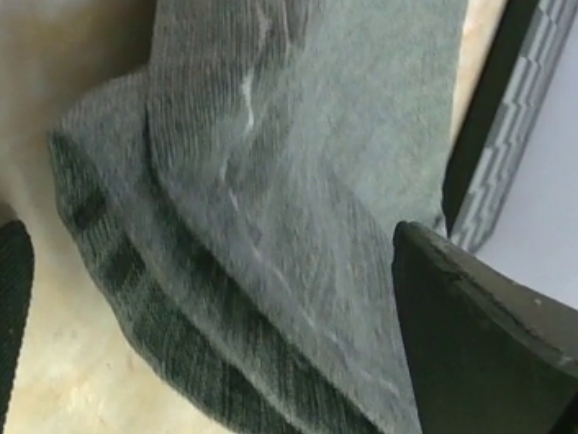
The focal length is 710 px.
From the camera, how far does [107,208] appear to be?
135 millimetres

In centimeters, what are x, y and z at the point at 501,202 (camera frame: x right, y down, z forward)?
(22.2, -1.7, 77.6)

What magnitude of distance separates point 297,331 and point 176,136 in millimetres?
52

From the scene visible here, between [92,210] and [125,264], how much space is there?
0.048 feet

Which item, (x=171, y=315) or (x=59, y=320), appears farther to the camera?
(x=59, y=320)

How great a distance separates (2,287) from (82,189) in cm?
2.3

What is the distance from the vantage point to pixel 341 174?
275 millimetres

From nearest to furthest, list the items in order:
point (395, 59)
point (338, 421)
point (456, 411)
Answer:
1. point (456, 411)
2. point (338, 421)
3. point (395, 59)

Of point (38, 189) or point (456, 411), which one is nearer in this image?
point (456, 411)

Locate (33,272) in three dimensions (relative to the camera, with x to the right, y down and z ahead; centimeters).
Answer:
(-5.4, 1.2, 14.5)

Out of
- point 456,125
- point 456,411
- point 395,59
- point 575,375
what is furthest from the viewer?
point 456,125

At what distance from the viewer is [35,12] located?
0.412 feet

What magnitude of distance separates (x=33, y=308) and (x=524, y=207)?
29.74 inches

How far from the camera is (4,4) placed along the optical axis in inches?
4.65

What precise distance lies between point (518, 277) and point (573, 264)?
6.2cm

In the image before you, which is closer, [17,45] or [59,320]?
[17,45]

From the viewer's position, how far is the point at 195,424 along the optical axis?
0.290 metres

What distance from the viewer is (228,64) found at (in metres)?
0.133

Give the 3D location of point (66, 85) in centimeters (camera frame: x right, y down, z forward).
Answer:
(-4.6, -2.7, 14.1)

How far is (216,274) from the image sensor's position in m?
0.148

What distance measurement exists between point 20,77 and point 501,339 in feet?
0.311

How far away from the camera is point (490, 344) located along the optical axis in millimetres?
101

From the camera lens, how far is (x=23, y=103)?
133 mm
